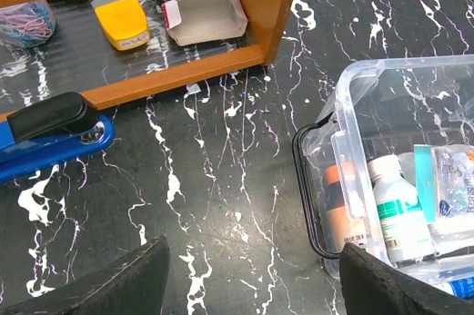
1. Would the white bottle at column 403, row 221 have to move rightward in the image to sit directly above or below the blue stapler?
no
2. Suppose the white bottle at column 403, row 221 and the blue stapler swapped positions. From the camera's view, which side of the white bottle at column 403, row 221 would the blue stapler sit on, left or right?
right
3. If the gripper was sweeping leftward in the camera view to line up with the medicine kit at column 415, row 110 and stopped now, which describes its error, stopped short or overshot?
overshot
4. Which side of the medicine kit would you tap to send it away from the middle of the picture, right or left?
left
